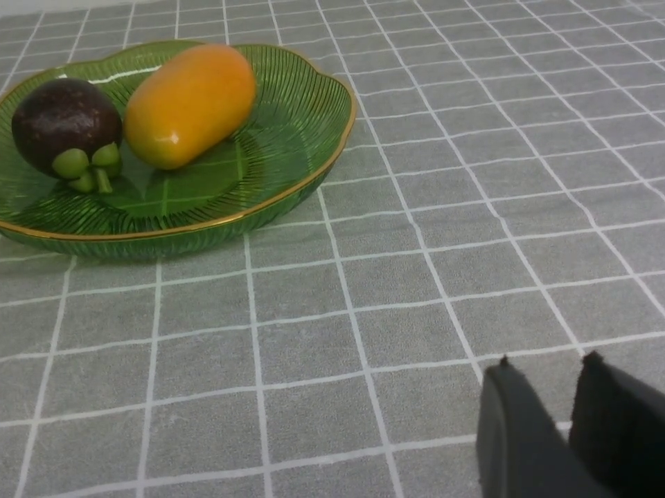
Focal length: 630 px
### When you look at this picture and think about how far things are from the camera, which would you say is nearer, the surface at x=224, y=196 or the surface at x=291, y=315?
the surface at x=291, y=315

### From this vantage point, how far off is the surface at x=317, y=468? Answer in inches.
about 9.6 inches

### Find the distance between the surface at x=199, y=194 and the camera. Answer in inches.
about 15.5 inches

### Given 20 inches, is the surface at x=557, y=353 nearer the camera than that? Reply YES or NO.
YES

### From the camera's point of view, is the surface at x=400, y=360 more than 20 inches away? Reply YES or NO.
NO

